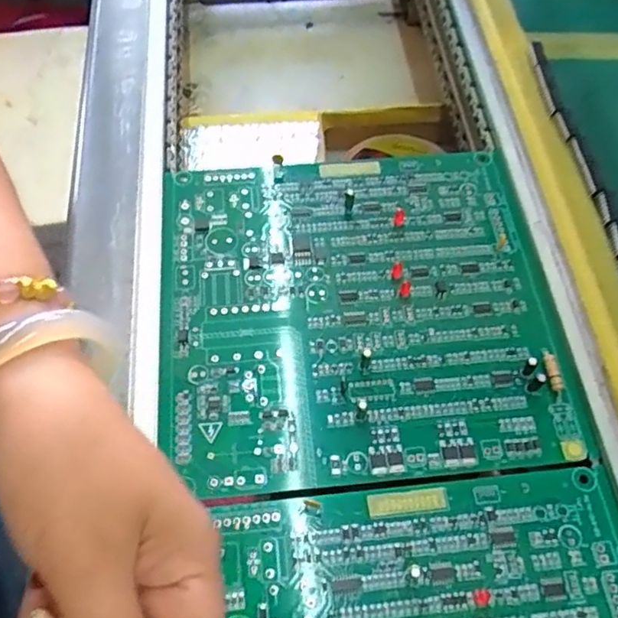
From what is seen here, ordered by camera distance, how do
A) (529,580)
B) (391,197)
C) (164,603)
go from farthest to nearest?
(391,197), (529,580), (164,603)

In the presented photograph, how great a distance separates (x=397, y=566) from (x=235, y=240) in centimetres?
17.4

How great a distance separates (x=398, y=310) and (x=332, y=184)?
84 mm

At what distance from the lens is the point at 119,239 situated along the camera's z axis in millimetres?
304

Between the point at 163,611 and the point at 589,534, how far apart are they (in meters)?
0.172

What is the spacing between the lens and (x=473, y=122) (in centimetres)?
36.8

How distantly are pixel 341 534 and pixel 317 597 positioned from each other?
2.5 centimetres

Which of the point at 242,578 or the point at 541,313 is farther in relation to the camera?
the point at 541,313

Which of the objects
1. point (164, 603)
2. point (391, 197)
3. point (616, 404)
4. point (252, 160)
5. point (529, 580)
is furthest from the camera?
point (252, 160)

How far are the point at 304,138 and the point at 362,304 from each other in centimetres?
23.6

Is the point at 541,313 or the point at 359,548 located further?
the point at 541,313

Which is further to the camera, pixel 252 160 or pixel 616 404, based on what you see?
pixel 252 160

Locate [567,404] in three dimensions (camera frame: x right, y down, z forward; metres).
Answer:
(0.116, 0.043, 0.273)

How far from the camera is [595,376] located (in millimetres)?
275

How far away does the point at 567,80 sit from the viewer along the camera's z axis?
356mm

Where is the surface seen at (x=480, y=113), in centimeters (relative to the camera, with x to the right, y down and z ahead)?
(10.3, -11.7, 36.4)

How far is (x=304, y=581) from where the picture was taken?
240 mm

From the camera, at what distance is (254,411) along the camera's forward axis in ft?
0.896

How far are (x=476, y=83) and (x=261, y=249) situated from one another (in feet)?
0.570

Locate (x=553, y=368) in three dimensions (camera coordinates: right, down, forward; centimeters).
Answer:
(11.2, 2.7, 27.8)

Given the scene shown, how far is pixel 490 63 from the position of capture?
367 mm

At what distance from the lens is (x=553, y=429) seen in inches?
10.62

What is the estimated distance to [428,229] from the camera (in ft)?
1.053
